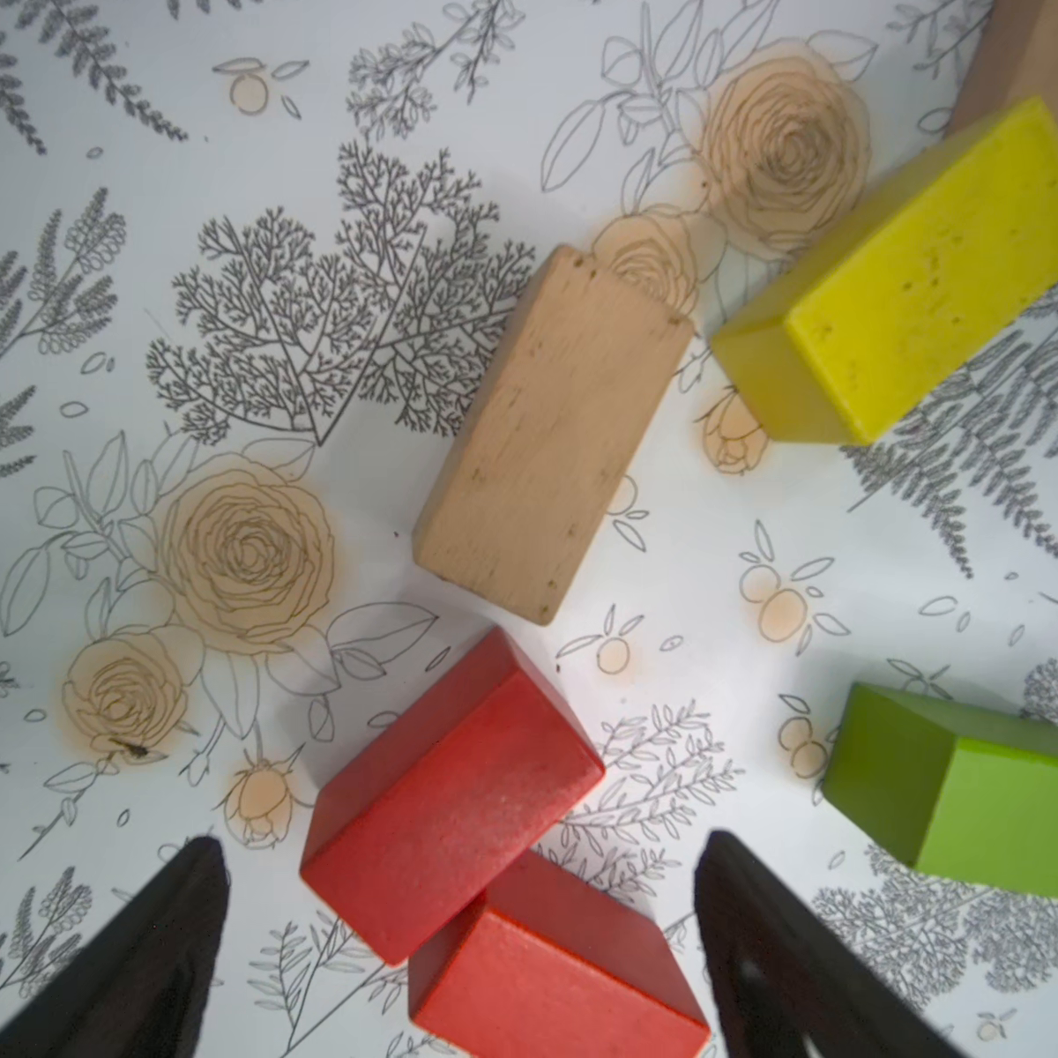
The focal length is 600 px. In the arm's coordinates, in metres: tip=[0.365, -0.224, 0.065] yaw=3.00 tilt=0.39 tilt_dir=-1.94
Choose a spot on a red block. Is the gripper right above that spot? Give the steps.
Red block: at (481, 765)
Going straight down, the gripper lands at: (442, 786)
Error right in the image: about 0.008 m
Error up in the image: about 0.003 m
Image right, in the arm's axes = (cos(yaw), sin(yaw)) = (cos(3.00), sin(3.00)) = (-0.990, 0.141)
Image up, in the arm's axes = (-sin(yaw), cos(yaw)) = (-0.141, -0.990)
Move = error right * image right + error up * image up = 0.008 * (-0.990, 0.141) + 0.003 * (-0.141, -0.990) = (-0.008, -0.002) m
Target = tip + move = (0.365, -0.224) + (-0.008, -0.002) = (0.357, -0.226) m
Distance to move = sqrt((-0.008)^2 + (-0.002)^2) = 0.008 m
Lined up (within 0.02 m)? 0.008 < 0.02, so yes
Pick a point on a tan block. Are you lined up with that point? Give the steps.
Tan block: at (593, 343)
Going straight down, the gripper lands at: (442, 786)
Error right in the image: about 0.027 m
Error up in the image: about 0.080 m
Image right, in the arm's axes = (cos(yaw), sin(yaw)) = (cos(3.00), sin(3.00)) = (-0.990, 0.141)
Image up, in the arm's axes = (-sin(yaw), cos(yaw)) = (-0.141, -0.990)
Move = error right * image right + error up * image up = 0.027 * (-0.990, 0.141) + 0.080 * (-0.141, -0.990) = (-0.038, -0.075) m
Target = tip + move = (0.365, -0.224) + (-0.038, -0.075) = (0.327, -0.299) m
Distance to move = sqrt((-0.038)^2 + (-0.075)^2) = 0.084 m
Lined up (within 0.02 m)? 0.084 >= 0.02, so no
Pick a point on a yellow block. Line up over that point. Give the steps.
Yellow block: at (981, 222)
Going straight down, the gripper lands at: (442, 786)
Error right in the image: about 0.099 m
Error up in the image: about 0.100 m
Image right, in the arm's axes = (cos(yaw), sin(yaw)) = (cos(3.00), sin(3.00)) = (-0.990, 0.141)
Image up, in the arm's axes = (-sin(yaw), cos(yaw)) = (-0.141, -0.990)
Move = error right * image right + error up * image up = 0.099 * (-0.990, 0.141) + 0.100 * (-0.141, -0.990) = (-0.112, -0.085) m
Target = tip + move = (0.365, -0.224) + (-0.112, -0.085) = (0.253, -0.309) m
Distance to move = sqrt((-0.112)^2 + (-0.085)^2) = 0.141 m
Lined up before moving (within 0.02 m)? 0.141 >= 0.02, so no
